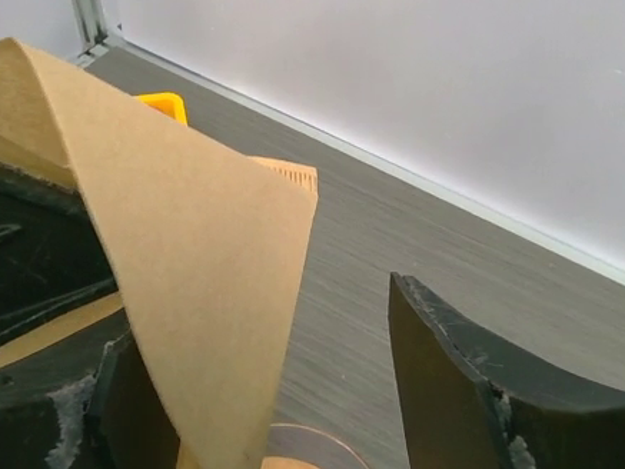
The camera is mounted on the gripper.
- what depth is the point at (148, 238) at
(Unit: centimeters)
- About 10.2 centimeters.
- Distance from the point at (621, 32) to the point at (404, 363)? (Unit: centimeters)
- About 48.4 centimeters.
- Compute the norm of the vector from the point at (465, 298) to the point at (499, 235). (Unit: centimeters)
- About 10.4 centimeters.
- Seen from the camera, which is farther off, the point at (499, 235) or the point at (621, 32)?
- The point at (499, 235).
